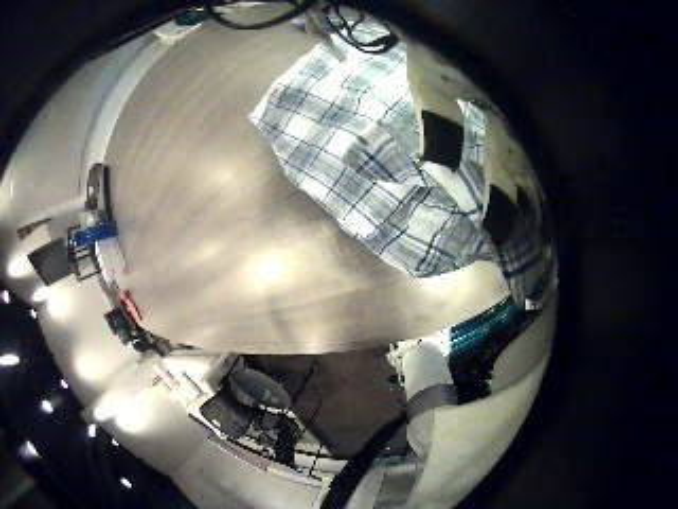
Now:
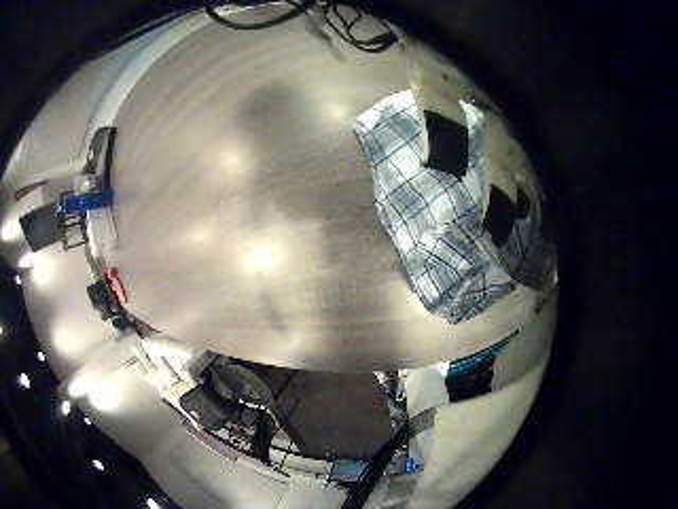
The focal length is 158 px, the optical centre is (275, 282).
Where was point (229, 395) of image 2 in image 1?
[249, 402]
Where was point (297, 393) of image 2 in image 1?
[317, 395]
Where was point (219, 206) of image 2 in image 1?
[197, 224]
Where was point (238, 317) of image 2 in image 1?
[226, 312]
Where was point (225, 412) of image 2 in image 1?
[245, 417]
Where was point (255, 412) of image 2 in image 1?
[276, 416]
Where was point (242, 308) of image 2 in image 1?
[228, 304]
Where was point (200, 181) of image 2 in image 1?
[181, 206]
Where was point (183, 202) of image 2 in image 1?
[173, 225]
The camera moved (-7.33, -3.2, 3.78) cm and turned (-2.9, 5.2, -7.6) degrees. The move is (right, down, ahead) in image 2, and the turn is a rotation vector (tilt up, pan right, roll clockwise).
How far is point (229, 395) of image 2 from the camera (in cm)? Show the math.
In image 1: (249, 402)
Lens distortion: too large to triangulate
Estimated depth ≈ 117.3 cm
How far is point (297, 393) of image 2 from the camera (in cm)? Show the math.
In image 1: (317, 395)
Lens distortion: too large to triangulate
Estimated depth ≈ 151.7 cm
